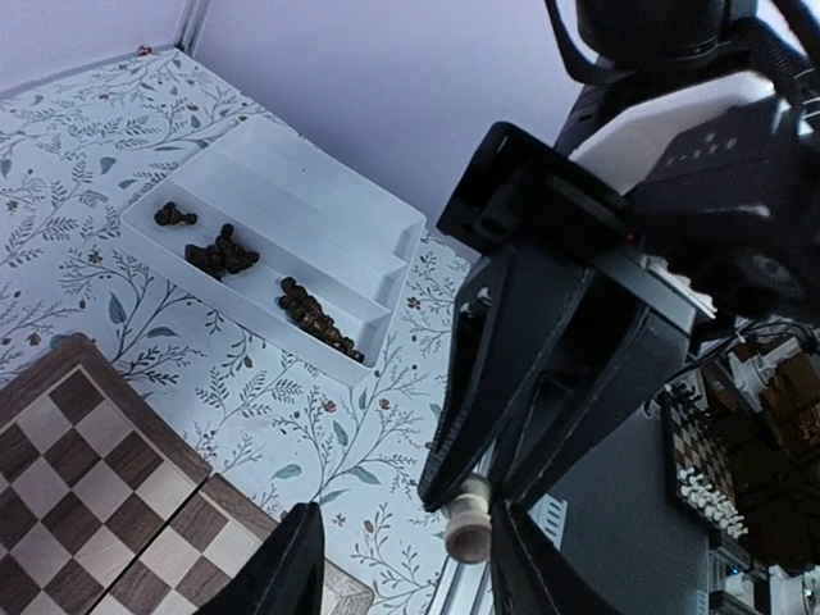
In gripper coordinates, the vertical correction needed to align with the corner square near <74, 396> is 7.0 centimeters down.
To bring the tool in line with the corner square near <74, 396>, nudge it left.
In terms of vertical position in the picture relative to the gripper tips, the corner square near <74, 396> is further up.
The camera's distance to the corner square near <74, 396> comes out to 23.1 centimeters.
